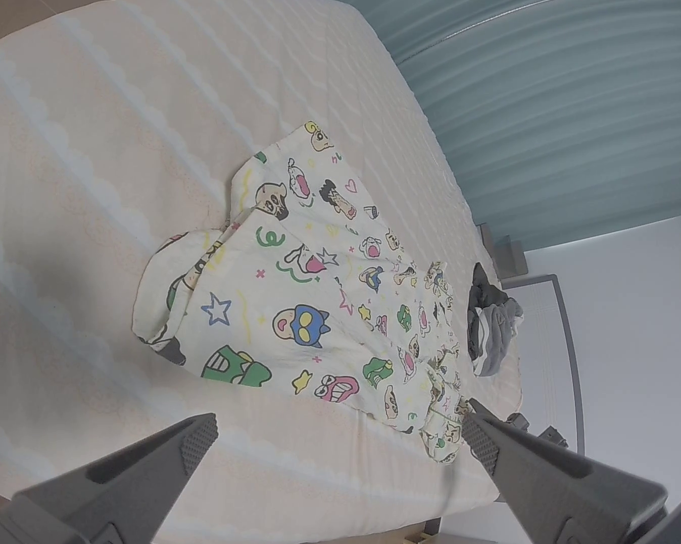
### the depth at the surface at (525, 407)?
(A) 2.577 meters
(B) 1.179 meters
(B) 1.179 meters

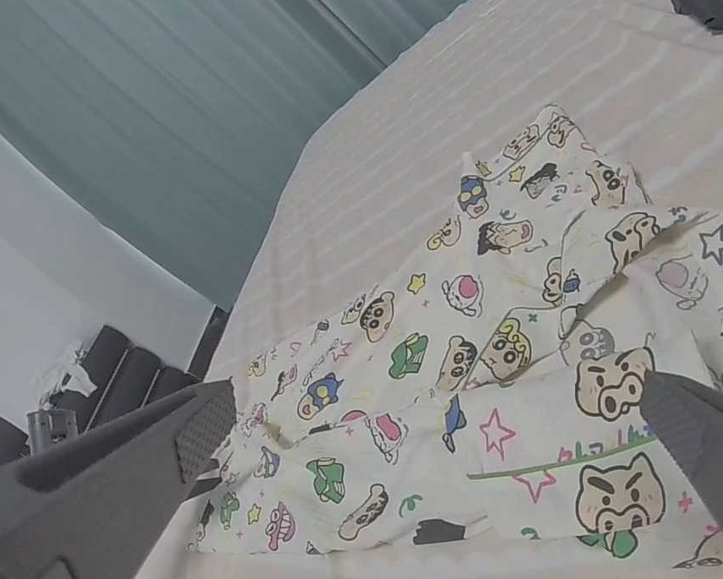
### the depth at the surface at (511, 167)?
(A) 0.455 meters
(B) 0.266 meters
(A) 0.455 meters

